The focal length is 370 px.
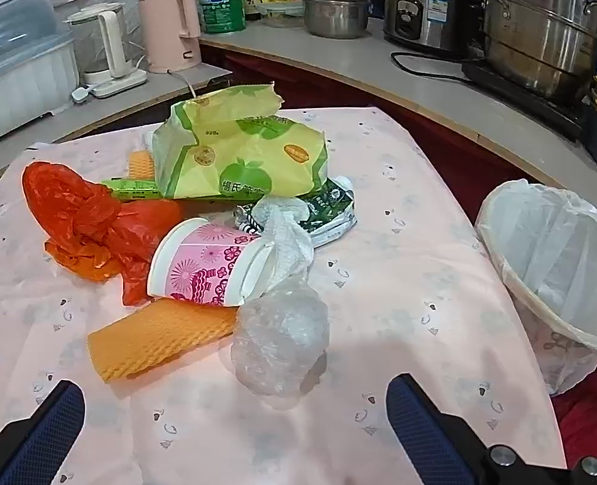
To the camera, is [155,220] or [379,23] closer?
[155,220]

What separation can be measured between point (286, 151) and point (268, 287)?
5.75 inches

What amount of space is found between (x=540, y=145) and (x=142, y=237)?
0.61 metres

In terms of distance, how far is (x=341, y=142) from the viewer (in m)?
0.52

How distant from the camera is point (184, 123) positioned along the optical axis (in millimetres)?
315

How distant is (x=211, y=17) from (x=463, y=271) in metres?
0.93

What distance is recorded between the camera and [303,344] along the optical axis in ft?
0.76

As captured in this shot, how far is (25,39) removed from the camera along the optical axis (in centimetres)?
56.5

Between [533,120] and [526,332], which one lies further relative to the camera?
[533,120]

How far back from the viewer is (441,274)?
344mm

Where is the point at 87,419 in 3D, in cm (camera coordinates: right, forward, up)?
(-15.8, 22.7, -13.6)

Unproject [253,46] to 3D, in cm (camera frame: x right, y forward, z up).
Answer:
(-8.9, 79.9, 47.0)

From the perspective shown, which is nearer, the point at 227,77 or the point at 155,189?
the point at 155,189

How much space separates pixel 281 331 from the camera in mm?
233

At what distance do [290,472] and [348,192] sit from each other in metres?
0.27

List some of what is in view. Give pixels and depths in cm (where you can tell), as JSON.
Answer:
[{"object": "yellow-green snack bag", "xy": [240, 154], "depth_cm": 34.4}, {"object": "white-lined trash bin", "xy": [563, 278]}, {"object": "crumpled clear plastic bag", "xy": [280, 344]}, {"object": "white tissue", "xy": [286, 242], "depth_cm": 31.3}, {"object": "orange foam net", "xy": [159, 339]}, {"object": "pink paper cup", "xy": [210, 272], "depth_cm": 27.0}]

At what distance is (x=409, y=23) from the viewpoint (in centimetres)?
77.4

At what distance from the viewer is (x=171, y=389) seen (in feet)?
0.83
